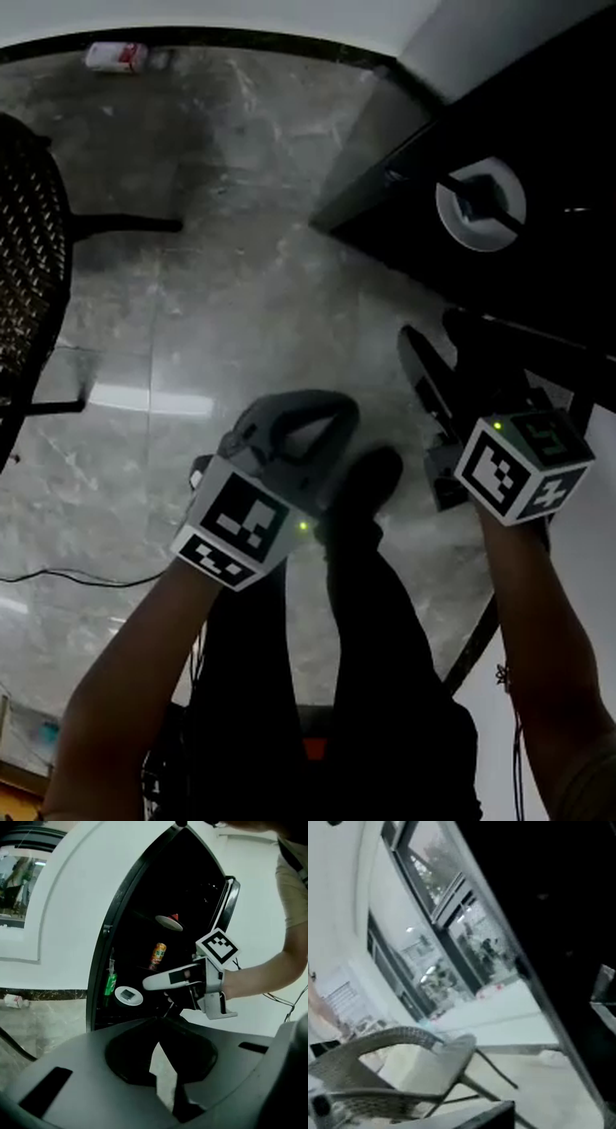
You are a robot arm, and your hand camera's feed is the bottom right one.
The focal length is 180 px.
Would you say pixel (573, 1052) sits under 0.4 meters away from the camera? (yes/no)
yes
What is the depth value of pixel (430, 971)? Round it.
2.1 meters
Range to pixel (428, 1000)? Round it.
2.7 meters
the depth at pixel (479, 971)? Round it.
1.6 meters
